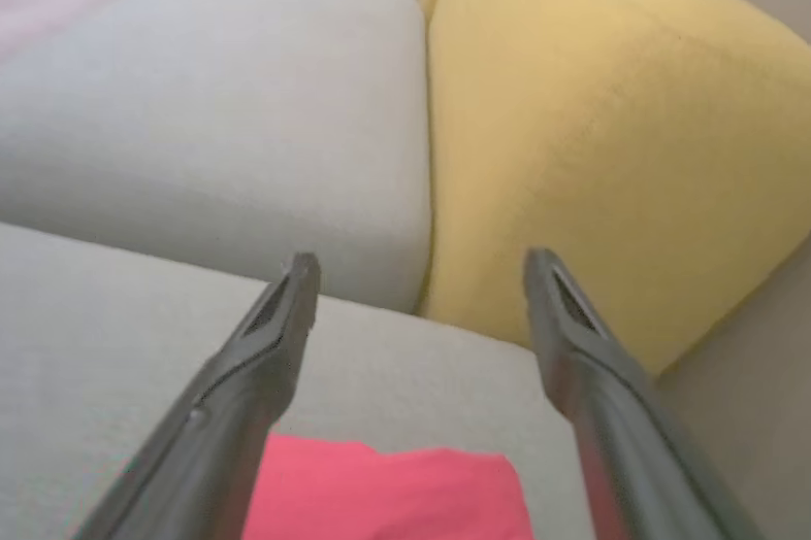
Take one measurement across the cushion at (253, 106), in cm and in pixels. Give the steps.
True size ≈ 52.9 cm
Opposite edges: (22, 54), (427, 146)
Size in pixels = √((427 - 22)² + (146 - 54)²) = 415 px
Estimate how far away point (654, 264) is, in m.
0.506
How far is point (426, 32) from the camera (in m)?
1.392
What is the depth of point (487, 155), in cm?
58.6
